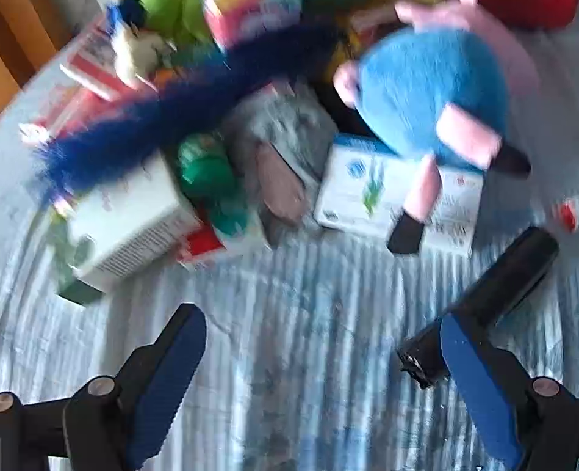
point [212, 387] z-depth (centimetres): 25.2
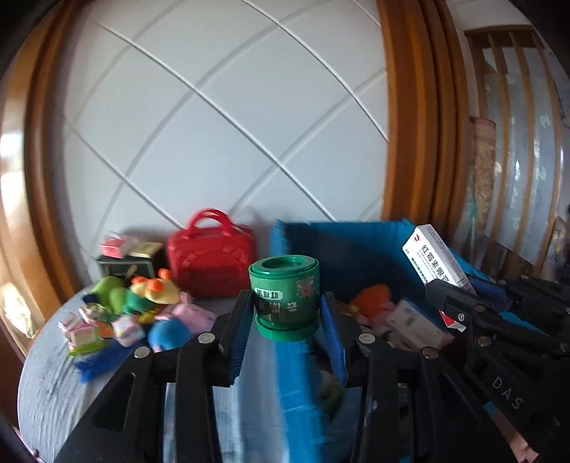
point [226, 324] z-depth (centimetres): 8.7
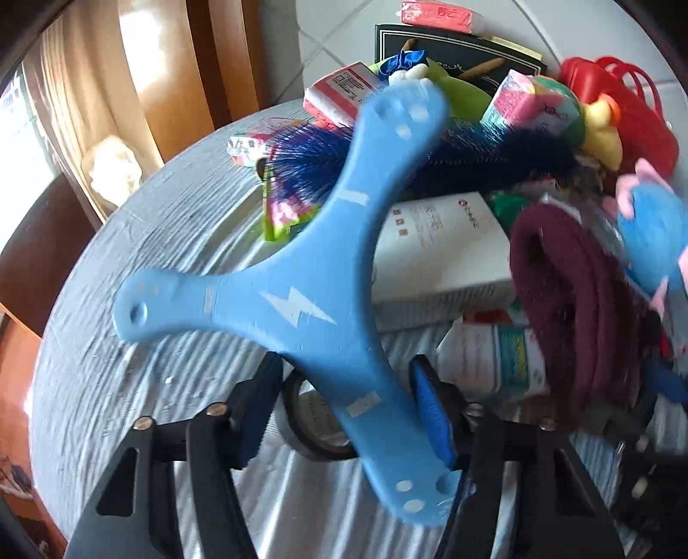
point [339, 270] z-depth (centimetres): 11.9
